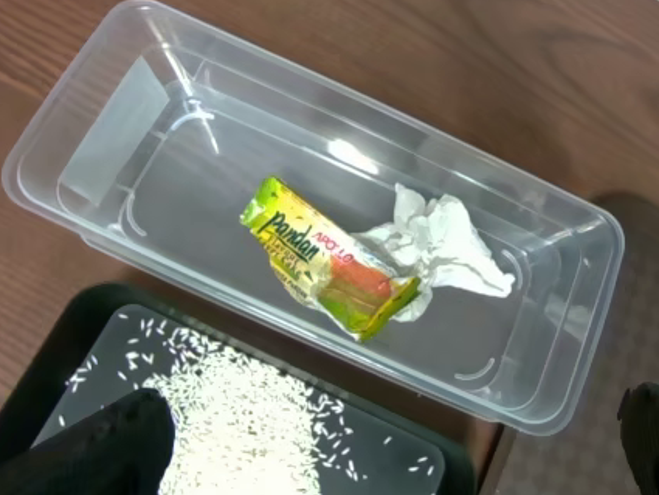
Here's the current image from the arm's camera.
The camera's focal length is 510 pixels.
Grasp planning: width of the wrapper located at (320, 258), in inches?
About 2.2 inches.

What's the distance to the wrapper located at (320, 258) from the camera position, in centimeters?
Depth: 34.2 centimeters.

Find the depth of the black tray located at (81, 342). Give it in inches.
It's 12.8 inches away.

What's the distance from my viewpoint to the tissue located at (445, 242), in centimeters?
About 34.0 centimeters from the camera.

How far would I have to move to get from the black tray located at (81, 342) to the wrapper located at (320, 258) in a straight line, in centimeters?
My estimate is 16.4 centimeters.

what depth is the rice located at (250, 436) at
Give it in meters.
0.330 meters, roughly.

